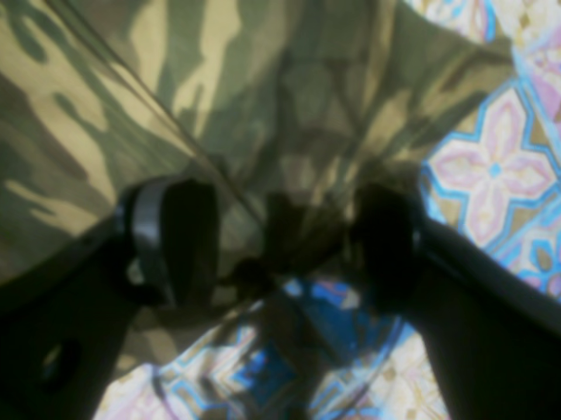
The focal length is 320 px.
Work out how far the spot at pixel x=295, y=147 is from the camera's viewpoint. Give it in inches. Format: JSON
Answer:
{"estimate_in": 5.7}
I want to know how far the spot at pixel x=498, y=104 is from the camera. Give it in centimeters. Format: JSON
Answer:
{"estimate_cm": 18.7}
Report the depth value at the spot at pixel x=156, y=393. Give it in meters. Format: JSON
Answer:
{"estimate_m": 0.171}
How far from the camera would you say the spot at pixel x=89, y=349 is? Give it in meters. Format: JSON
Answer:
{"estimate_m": 0.071}
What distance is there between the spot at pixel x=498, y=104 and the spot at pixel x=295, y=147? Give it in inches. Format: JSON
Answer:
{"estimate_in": 5.1}
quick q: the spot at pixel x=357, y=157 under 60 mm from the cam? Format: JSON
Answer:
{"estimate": false}
